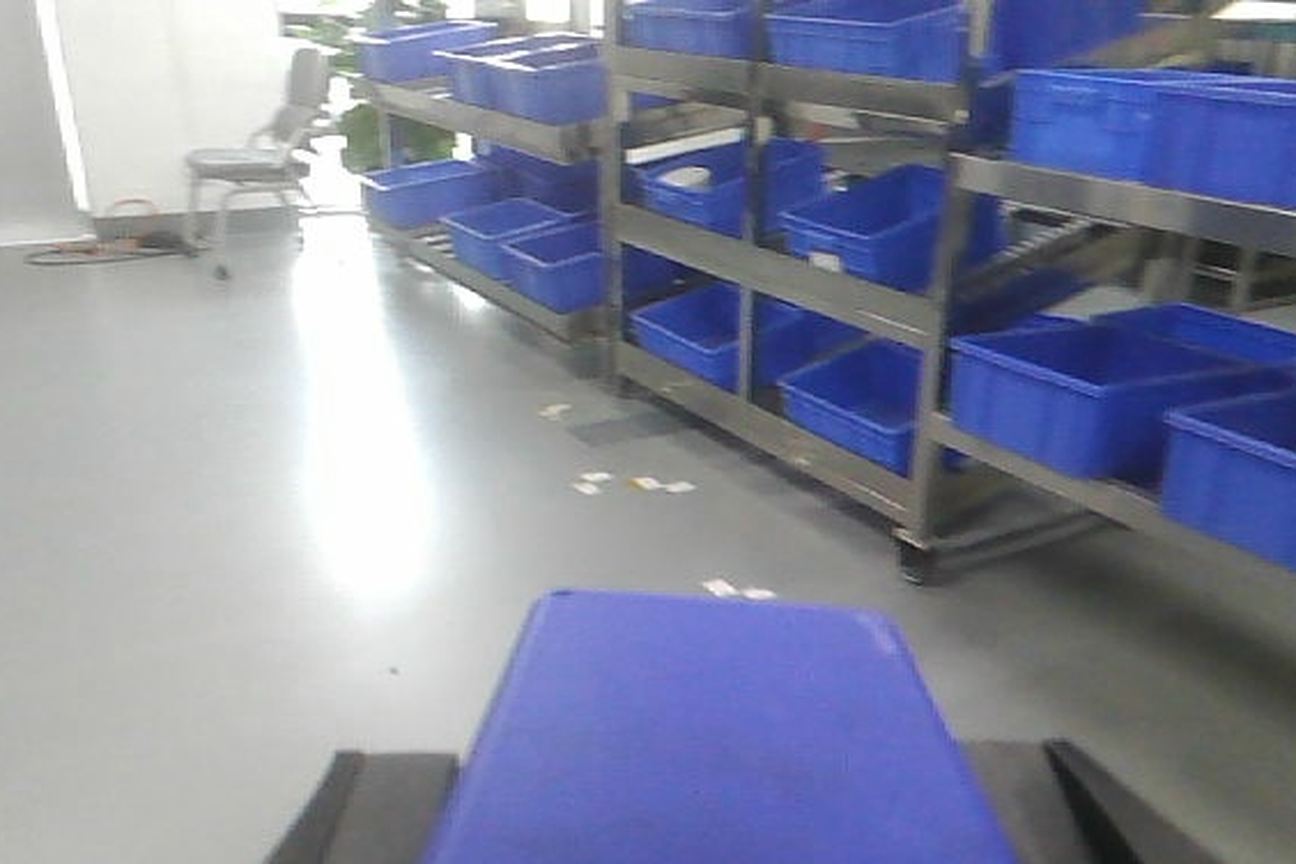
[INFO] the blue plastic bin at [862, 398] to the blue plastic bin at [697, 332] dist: 27.2 inches
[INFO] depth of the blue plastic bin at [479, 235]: 145.2 inches
